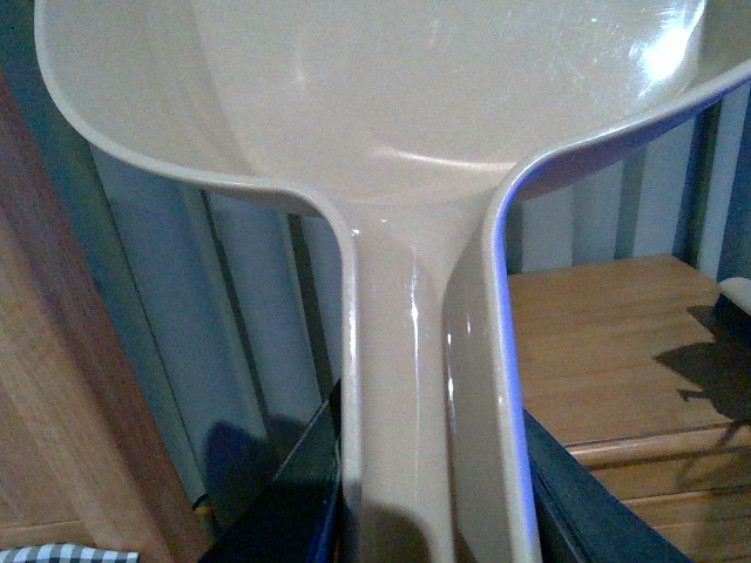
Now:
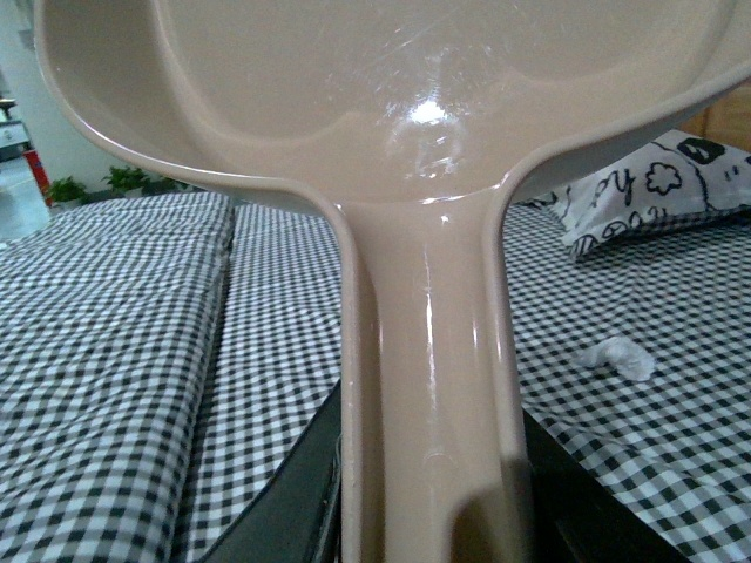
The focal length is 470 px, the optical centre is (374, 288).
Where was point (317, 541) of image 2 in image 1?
on the gripper
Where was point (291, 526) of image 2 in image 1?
on the gripper
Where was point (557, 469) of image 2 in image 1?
on the gripper
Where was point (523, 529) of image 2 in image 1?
on the gripper
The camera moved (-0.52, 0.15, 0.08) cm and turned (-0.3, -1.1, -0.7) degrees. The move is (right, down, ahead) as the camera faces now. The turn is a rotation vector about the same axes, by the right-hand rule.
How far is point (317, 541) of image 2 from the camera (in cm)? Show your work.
Same point in image 1: it moves with the camera, so can't triangulate
Depth by eye ≈ 6.4 cm
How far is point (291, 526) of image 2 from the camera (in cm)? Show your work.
Same point in image 1: it moves with the camera, so can't triangulate
Depth by eye ≈ 6.1 cm
